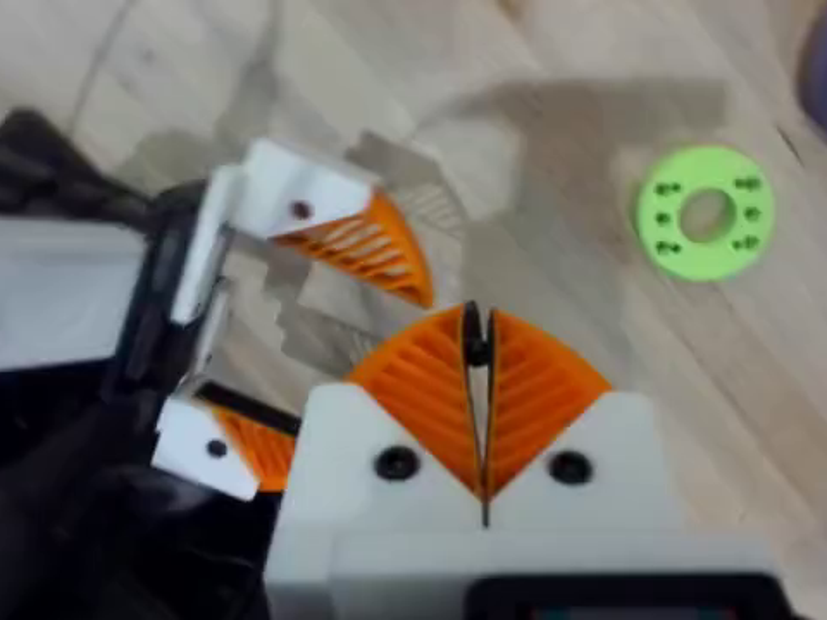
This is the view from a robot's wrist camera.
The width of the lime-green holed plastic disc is 8.9 cm.
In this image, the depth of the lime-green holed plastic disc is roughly 41.0 cm.
